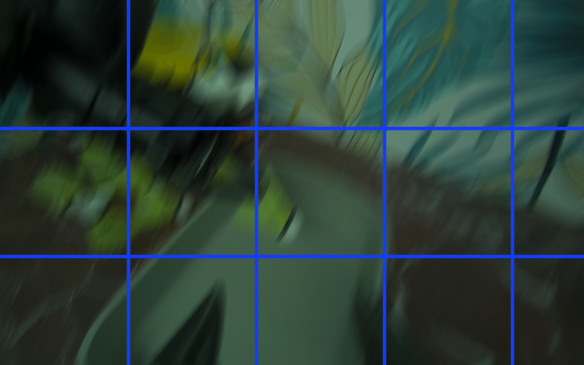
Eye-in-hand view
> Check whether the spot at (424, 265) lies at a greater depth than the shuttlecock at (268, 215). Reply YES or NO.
YES
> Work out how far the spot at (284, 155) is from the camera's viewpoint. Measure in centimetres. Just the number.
49.0
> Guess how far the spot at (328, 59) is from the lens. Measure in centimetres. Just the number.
48.2
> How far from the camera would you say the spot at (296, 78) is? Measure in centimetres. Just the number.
54.2
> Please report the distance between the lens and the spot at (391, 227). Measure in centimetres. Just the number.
37.3
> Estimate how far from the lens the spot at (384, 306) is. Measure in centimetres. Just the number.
28.9
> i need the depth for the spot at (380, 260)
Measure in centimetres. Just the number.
26.6
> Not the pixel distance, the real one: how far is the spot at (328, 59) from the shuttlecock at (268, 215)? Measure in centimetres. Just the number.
40.4
